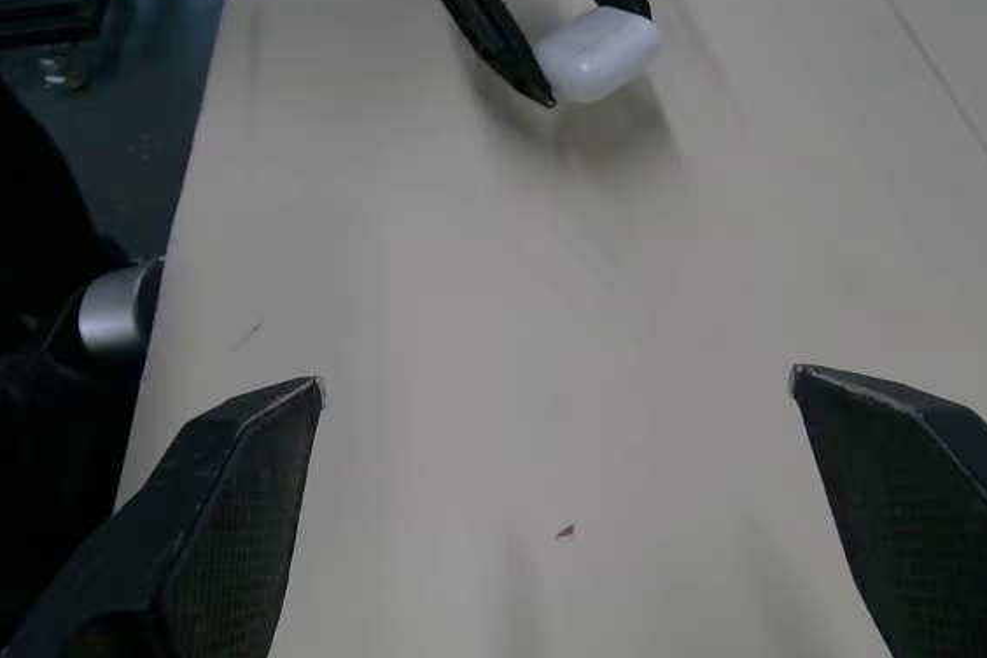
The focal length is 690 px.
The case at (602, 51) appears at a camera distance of 28.0 centimetres.
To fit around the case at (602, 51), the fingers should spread 5.1 centimetres.
